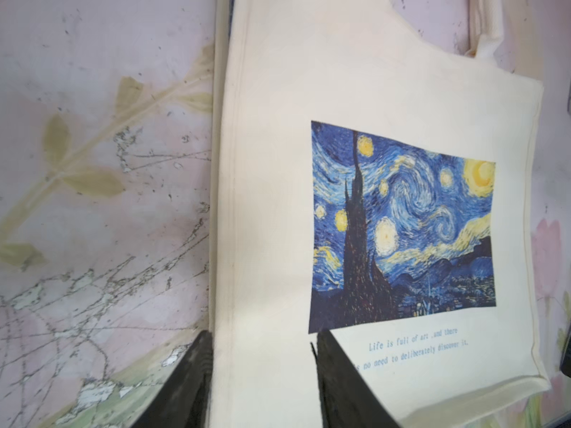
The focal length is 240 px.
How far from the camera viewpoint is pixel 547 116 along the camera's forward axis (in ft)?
1.15

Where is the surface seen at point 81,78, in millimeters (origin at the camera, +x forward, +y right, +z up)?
(123, -114, 71)

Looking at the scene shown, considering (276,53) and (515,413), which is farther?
(515,413)

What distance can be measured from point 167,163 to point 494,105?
0.33 m

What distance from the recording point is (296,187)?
17.4 centimetres

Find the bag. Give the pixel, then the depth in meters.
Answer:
(371, 93), 0.209 meters

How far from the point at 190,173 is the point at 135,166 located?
3.2 cm

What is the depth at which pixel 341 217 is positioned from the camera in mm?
187

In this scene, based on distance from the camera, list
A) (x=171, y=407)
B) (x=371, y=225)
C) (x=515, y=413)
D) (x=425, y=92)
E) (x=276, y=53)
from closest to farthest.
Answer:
(x=171, y=407) → (x=276, y=53) → (x=371, y=225) → (x=425, y=92) → (x=515, y=413)

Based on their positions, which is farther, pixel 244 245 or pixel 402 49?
pixel 402 49

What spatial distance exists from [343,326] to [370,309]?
2.9 centimetres

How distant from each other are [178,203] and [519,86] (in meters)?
0.36

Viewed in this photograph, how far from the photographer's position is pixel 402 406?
0.21 m

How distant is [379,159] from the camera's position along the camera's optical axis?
0.21m

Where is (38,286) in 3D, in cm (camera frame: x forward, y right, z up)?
(11.8, -13.2, -3.6)

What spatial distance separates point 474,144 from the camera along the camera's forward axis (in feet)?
0.88

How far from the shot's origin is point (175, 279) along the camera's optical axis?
0.487ft

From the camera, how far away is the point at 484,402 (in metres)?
0.24
